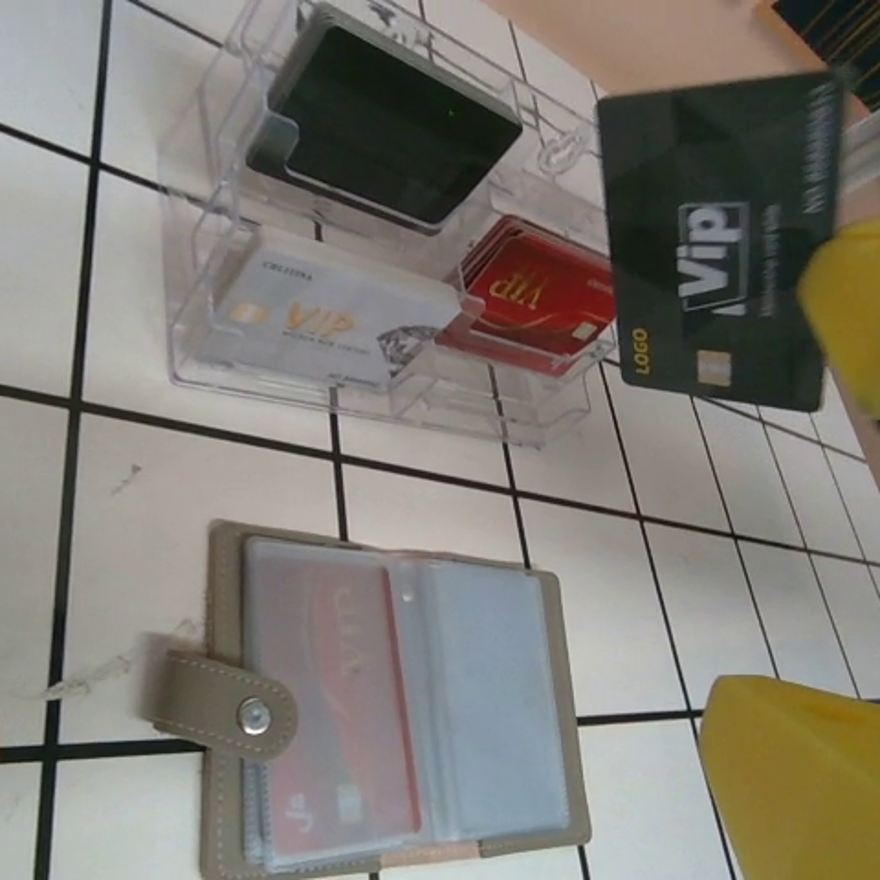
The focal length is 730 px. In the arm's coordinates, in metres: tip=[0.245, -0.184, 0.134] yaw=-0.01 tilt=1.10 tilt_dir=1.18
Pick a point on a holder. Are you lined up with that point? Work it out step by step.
Holder: at (488, 697)
Going straight down, the gripper lands at: (51, 773)
Offset right in the image ≈ 0.149 m
Offset up in the image ≈ 0.033 m
Image right, in the arm's axes = (cos(yaw), sin(yaw)) = (cos(-0.01), sin(-0.01)) = (1.000, -0.010)
Image up, in the arm's axes = (-sin(yaw), cos(yaw)) = (0.010, 1.000)
Move = offset right × image right + offset up × image up = 0.149 × (1.000, -0.010) + 0.033 × (0.010, 1.000) = (0.149, 0.032) m
Target = tip + move = (0.245, -0.184) + (0.149, 0.032) = (0.394, -0.152) m
Length of the move = √(0.149² + 0.032²) = 0.152 m
Lined up (within 0.02 m)? 0.152 ≥ 0.02, so no
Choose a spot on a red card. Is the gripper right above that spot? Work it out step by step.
Red card: at (332, 706)
Going straight down, the gripper lands at: (51, 773)
Offset right in the image ≈ 0.080 m
Offset up in the image ≈ 0.023 m
Image right, in the arm's axes = (cos(yaw), sin(yaw)) = (cos(-0.01), sin(-0.01)) = (1.000, -0.010)
Image up, in the arm's axes = (-sin(yaw), cos(yaw)) = (0.010, 1.000)
Move = offset right × image right + offset up × image up = 0.080 × (1.000, -0.010) + 0.023 × (0.010, 1.000) = (0.080, 0.022) m
Target = tip + move = (0.245, -0.184) + (0.080, 0.022) = (0.325, -0.162) m
Length of the move = √(0.080² + 0.022²) = 0.083 m
Lined up (within 0.02 m)? 0.083 ≥ 0.02, so no
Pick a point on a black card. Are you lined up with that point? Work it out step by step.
Black card: at (717, 237)
Going straight down, the gripper lands at: (51, 773)
Offset right in the image ≈ 0.093 m
Offset up in the image ≈ 0.116 m
Image right, in the arm's axes = (cos(yaw), sin(yaw)) = (cos(-0.01), sin(-0.01)) = (1.000, -0.010)
Image up, in the arm's axes = (-sin(yaw), cos(yaw)) = (0.010, 1.000)
Move = offset right × image right + offset up × image up = 0.093 × (1.000, -0.010) + 0.116 × (0.010, 1.000) = (0.094, 0.115) m
Target = tip + move = (0.245, -0.184) + (0.094, 0.115) = (0.339, -0.069) m
Length of the move = √(0.094² + 0.115²) = 0.149 m
Lined up (within 0.02 m)? 0.149 ≥ 0.02, so no
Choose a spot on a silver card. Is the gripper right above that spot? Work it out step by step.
Silver card: at (314, 321)
Going straight down, the gripper lands at: (51, 773)
Offset right in the image ≈ 0.053 m
Offset up in the image ≈ 0.147 m
Image right, in the arm's axes = (cos(yaw), sin(yaw)) = (cos(-0.01), sin(-0.01)) = (1.000, -0.010)
Image up, in the arm's axes = (-sin(yaw), cos(yaw)) = (0.010, 1.000)
Move = offset right × image right + offset up × image up = 0.053 × (1.000, -0.010) + 0.147 × (0.010, 1.000) = (0.054, 0.146) m
Target = tip + move = (0.245, -0.184) + (0.054, 0.146) = (0.299, -0.038) m
Length of the move = √(0.054² + 0.146²) = 0.156 m
Lined up (within 0.02 m)? 0.156 ≥ 0.02, so no
